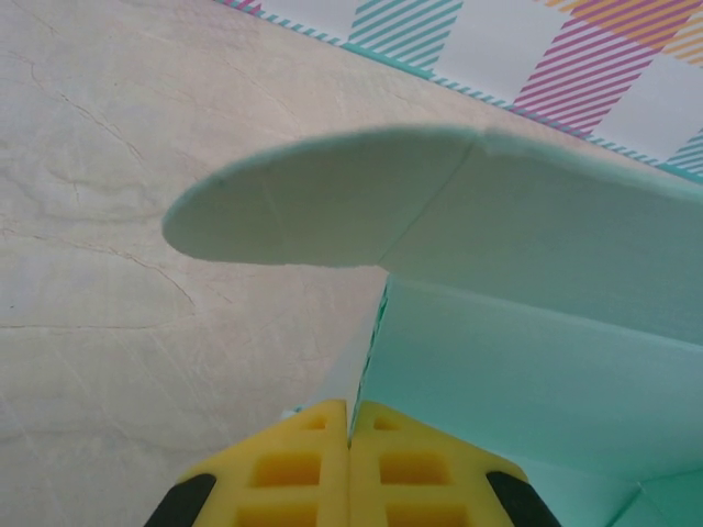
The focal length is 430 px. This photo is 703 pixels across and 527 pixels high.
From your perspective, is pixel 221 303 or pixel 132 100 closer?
pixel 221 303

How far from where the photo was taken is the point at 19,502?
147 millimetres

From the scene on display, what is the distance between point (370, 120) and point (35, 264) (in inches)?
9.40

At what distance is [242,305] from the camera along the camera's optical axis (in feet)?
0.698

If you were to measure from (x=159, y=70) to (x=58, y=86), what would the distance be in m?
0.064

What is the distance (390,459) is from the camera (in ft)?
0.229

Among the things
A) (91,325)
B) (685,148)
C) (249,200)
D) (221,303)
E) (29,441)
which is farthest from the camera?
(685,148)

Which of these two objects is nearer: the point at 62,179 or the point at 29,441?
the point at 29,441

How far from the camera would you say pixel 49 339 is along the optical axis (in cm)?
18.0

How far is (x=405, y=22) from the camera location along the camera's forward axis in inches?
15.37

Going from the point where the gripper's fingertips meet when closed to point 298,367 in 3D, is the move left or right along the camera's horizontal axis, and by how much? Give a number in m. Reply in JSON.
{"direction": "left", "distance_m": 0.023}

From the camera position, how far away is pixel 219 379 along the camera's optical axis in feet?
0.621

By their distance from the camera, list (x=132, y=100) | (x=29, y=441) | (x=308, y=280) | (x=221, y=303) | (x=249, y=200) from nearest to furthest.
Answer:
(x=249, y=200) → (x=29, y=441) → (x=221, y=303) → (x=308, y=280) → (x=132, y=100)

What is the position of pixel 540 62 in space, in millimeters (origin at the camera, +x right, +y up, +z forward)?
(180, 187, 394)

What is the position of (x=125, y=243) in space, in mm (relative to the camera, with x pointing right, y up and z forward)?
(-110, 11, 215)

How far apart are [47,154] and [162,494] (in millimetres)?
189

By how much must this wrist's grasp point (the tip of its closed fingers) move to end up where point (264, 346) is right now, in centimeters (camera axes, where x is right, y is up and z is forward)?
(-3.9, -0.3, 11.1)

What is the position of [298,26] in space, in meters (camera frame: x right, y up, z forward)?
(-0.045, 0.226, 0.406)

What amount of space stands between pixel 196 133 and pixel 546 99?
0.335 meters

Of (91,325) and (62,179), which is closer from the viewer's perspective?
(91,325)

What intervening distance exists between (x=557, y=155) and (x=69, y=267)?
8.44 inches

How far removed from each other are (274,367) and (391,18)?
34.1 cm

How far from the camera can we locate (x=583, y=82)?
0.401 meters

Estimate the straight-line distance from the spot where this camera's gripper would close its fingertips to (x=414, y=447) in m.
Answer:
0.025

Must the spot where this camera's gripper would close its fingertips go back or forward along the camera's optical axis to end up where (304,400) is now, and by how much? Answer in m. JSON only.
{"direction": "forward", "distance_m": 0.101}

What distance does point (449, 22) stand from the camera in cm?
38.4

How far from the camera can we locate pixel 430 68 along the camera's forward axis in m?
0.419
